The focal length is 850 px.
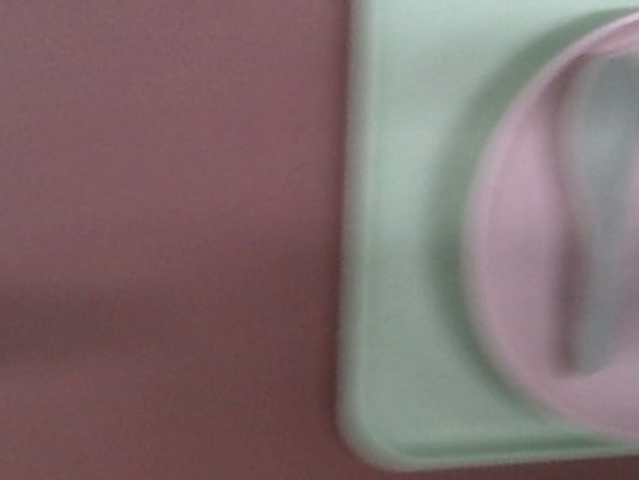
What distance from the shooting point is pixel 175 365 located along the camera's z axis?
1.198ft

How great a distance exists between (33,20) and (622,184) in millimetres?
248

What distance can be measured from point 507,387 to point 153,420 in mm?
159

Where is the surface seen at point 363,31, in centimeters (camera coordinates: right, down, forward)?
(1.8, -8.5, 34.5)

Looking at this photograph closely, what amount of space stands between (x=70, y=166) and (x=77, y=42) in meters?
0.048

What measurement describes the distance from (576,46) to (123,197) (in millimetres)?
196

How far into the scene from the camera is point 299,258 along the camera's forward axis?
363 mm

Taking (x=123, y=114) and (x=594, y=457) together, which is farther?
(x=594, y=457)

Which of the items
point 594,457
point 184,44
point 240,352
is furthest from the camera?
point 594,457

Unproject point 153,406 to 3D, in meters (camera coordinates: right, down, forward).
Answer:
(-0.070, 0.071, 0.368)

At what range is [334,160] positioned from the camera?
13.98 inches

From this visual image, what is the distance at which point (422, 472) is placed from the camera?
1.291ft

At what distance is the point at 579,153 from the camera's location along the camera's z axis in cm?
35.4

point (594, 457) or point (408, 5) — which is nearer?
point (408, 5)

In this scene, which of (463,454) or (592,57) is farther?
(463,454)

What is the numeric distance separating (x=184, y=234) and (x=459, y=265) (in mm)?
119

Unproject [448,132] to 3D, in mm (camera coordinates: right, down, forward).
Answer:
(55, -46, 357)

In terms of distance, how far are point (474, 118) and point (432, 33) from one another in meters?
0.040

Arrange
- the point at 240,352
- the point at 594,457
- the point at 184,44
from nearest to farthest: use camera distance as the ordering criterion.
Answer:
the point at 184,44
the point at 240,352
the point at 594,457

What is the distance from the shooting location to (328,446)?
38.3 cm

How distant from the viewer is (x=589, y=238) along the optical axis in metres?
0.362

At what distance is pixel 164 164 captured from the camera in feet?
1.137

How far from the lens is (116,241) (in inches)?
13.81
